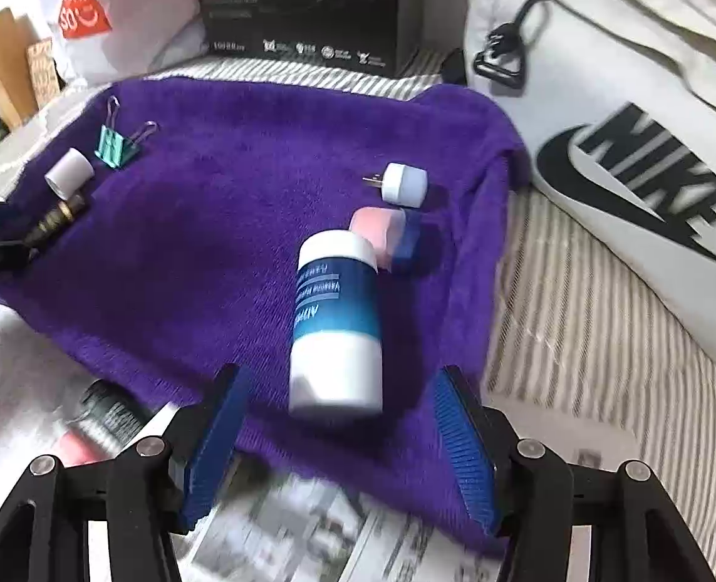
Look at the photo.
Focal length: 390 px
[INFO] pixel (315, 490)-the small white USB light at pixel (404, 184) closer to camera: Pixel (315, 490).
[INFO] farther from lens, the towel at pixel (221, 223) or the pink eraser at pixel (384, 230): The towel.
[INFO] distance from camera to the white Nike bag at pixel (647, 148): 6 in.
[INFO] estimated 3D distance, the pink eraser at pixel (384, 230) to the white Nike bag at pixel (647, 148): 6 in.
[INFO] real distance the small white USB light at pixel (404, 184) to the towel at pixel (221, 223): 4 in.
